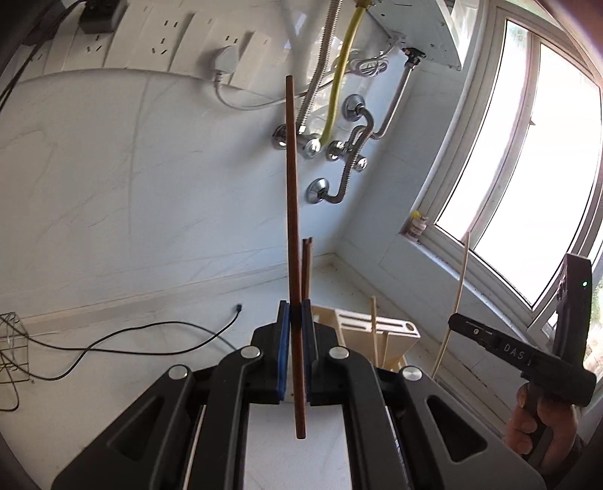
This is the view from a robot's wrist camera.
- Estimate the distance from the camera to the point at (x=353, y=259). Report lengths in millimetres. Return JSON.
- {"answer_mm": 715}
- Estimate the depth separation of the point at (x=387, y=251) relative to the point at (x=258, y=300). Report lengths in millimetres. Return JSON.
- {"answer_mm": 118}
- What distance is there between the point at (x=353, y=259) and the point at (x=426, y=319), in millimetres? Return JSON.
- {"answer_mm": 293}
